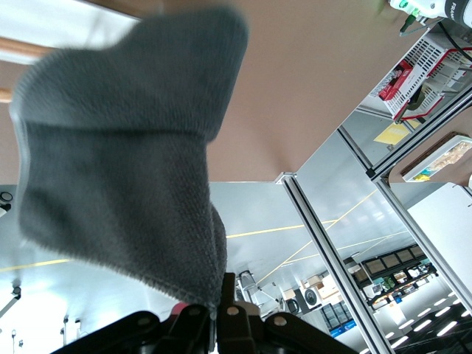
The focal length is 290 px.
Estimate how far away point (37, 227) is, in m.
0.150
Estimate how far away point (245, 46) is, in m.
0.187
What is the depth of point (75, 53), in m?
0.156
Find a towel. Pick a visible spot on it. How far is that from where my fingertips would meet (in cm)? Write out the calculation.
Where the fingertips would meet: pixel (220, 288), depth ≈ 16.4 cm
Towel: pixel (125, 155), depth ≈ 16.7 cm
Ahead = object depth - fingertip depth = 16.7 - 16.4 = 0.3 cm
Right of the fingertips ≈ -5.6 cm
Down from the fingertips ≈ -7.7 cm
Total distance = sqrt(ahead^2 + right^2 + down^2) = sqrt(0.3^2 + (-5.6)^2 + (-7.7)^2) = 9.5 cm
